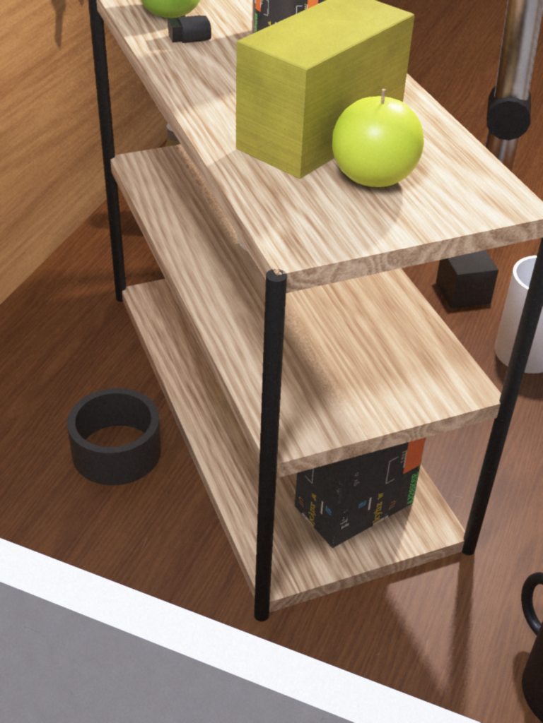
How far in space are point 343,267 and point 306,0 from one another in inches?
11.82

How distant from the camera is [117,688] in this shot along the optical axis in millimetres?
461

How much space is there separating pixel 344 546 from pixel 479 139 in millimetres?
841

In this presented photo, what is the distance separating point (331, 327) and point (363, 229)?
8.45 inches

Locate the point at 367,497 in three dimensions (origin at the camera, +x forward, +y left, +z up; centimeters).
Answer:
(90.6, -8.8, -12.5)

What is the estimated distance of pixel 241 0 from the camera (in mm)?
957

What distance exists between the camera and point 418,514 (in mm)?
959

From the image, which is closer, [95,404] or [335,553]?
[335,553]

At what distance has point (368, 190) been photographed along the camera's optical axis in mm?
711

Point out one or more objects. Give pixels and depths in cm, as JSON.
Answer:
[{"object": "plug", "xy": [189, 29], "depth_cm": 87.0}, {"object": "block", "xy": [467, 279], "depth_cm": 119.7}]

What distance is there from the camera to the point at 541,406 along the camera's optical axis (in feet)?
3.609

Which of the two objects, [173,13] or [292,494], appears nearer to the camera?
[173,13]

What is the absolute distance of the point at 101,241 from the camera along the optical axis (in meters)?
1.306

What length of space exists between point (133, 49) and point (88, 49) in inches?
19.92

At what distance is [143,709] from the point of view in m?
0.464

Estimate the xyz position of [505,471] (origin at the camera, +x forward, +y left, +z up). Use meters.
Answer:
(1.026, -0.243, -0.115)

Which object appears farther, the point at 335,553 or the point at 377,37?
the point at 335,553

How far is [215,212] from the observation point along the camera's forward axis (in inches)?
39.76
